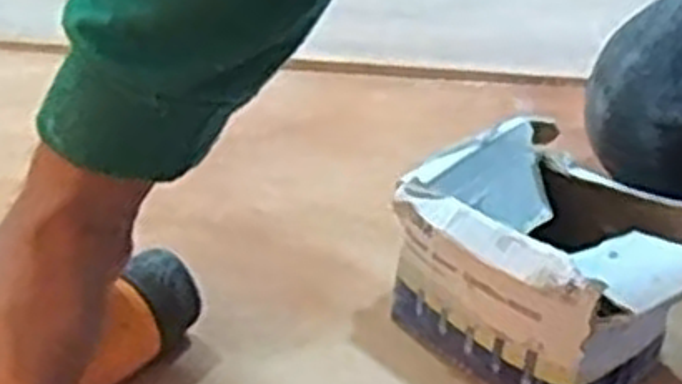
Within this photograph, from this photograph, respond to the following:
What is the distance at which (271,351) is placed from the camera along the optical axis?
0.590 metres

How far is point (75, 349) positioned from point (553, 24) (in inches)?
21.64

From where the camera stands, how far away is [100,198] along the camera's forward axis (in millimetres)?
454

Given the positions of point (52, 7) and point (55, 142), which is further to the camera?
point (52, 7)

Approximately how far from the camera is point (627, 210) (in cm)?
58.1

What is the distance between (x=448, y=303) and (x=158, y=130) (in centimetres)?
19.1

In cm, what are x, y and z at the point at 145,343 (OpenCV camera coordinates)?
(-9.7, 7.5, 54.5)

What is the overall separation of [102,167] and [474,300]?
7.76 inches

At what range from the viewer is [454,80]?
2.658ft

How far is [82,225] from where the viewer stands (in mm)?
454

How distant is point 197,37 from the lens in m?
0.399

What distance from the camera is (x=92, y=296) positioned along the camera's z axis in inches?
18.69

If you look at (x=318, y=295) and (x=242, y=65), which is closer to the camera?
(x=242, y=65)

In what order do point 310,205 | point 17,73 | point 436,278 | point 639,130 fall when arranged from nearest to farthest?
point 436,278 → point 639,130 → point 310,205 → point 17,73

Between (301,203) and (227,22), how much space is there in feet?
1.000

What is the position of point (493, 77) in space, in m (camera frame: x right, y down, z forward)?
(0.114, -0.086, 0.812)

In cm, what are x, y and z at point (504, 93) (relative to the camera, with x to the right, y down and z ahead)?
(12.2, -7.3, 80.3)

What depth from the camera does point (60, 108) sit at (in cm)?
43.2

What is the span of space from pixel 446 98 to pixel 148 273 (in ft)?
1.047

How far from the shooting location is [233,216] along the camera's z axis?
671 mm

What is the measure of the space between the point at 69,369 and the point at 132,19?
165 mm

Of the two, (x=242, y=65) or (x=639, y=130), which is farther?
(x=639, y=130)

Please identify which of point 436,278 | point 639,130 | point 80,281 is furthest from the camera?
point 639,130
